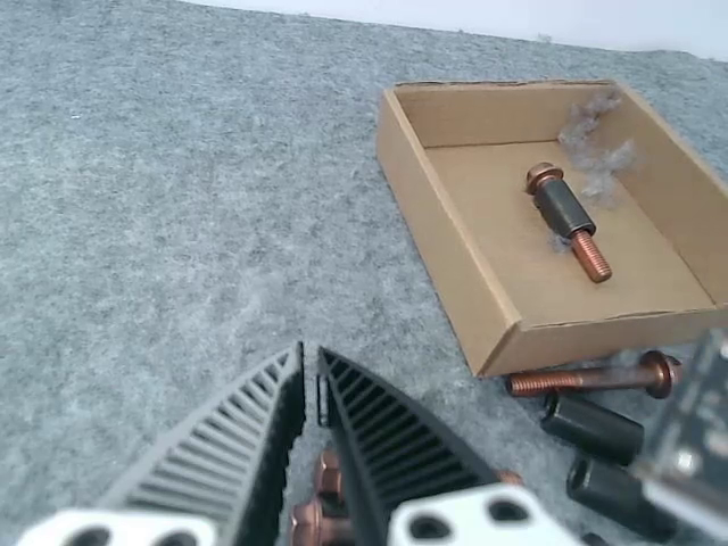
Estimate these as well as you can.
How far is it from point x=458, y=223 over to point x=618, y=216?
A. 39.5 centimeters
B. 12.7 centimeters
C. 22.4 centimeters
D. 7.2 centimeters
B. 12.7 centimeters
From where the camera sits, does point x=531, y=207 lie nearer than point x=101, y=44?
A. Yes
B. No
A. Yes
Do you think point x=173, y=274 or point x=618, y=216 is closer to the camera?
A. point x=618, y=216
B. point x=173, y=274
B. point x=173, y=274
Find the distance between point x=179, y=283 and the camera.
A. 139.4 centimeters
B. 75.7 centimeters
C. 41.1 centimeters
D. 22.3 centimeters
D. 22.3 centimeters
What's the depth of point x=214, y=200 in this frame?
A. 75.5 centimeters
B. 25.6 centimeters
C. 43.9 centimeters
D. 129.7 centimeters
B. 25.6 centimeters
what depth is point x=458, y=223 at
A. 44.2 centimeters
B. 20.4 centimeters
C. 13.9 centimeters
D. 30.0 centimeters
B. 20.4 centimeters
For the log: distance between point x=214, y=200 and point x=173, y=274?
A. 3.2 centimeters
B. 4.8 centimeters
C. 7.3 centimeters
B. 4.8 centimeters
